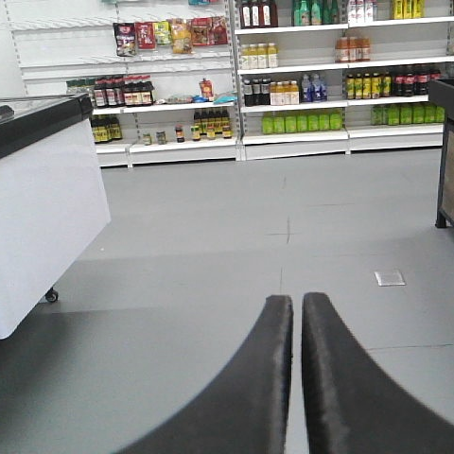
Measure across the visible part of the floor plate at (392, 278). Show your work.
Real size ~ 11.6 cm
Opposite edges: (375, 278), (403, 278)
Apparent size = 403 - 375 = 28 px
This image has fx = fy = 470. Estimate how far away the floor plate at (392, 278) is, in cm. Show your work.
Distance = focal length * real size / apparent size = 470 * 11.6 / 28 = 194.7 cm
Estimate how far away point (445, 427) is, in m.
0.06
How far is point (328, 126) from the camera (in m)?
4.05
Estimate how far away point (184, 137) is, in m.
4.11
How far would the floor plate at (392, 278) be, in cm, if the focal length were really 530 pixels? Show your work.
Distance = focal length * real size / apparent size = 530 * 11.6 / 28 = 219.6 cm
